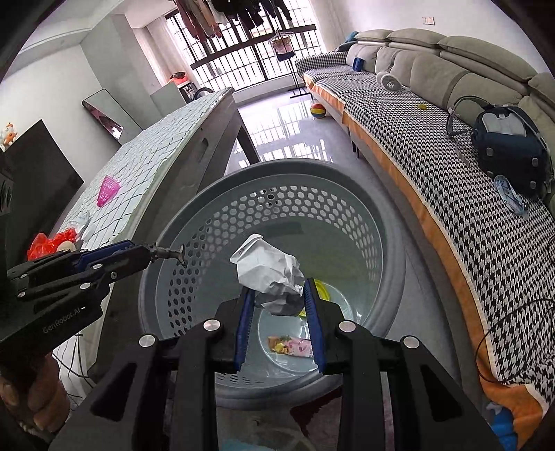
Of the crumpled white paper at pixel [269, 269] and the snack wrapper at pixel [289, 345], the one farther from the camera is the snack wrapper.
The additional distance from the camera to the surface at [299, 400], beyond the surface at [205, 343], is 3 cm.
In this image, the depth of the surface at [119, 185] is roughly 38 cm.
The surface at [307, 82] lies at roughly 184 cm from the camera.
